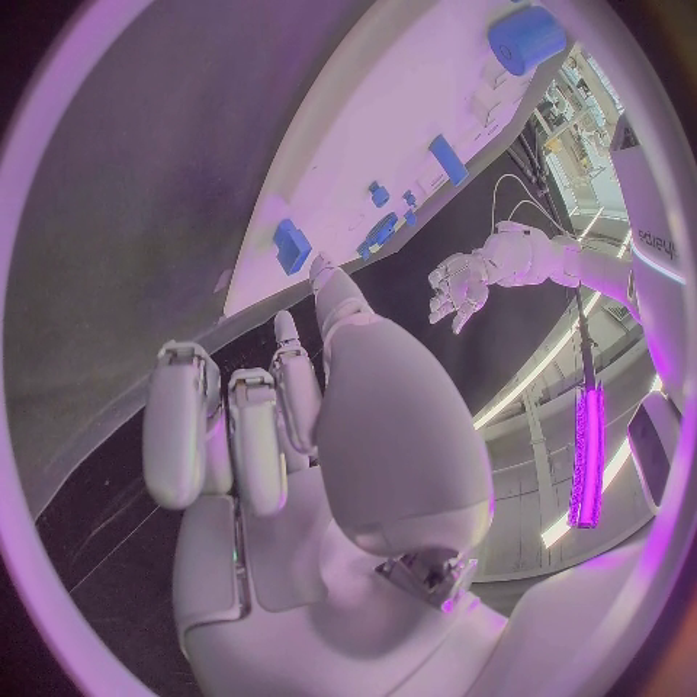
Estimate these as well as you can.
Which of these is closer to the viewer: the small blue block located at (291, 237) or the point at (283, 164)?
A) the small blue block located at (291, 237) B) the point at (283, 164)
B)
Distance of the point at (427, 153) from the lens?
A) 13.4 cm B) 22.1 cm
A)
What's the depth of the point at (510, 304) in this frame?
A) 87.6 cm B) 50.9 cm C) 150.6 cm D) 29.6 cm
A)
